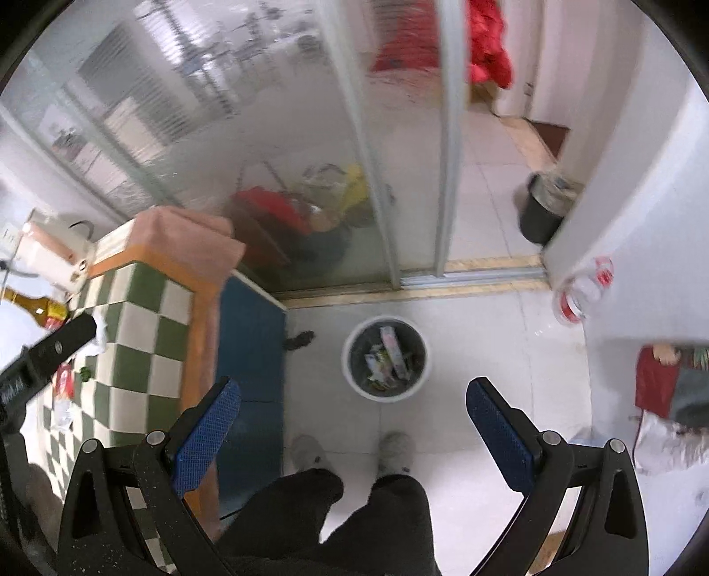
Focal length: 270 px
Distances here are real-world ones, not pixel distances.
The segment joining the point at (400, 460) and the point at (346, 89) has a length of 100.1 centimetres.
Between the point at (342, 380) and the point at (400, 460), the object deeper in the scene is the point at (342, 380).
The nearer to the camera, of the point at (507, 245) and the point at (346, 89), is the point at (346, 89).
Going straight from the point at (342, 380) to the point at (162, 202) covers 87.1 centimetres.
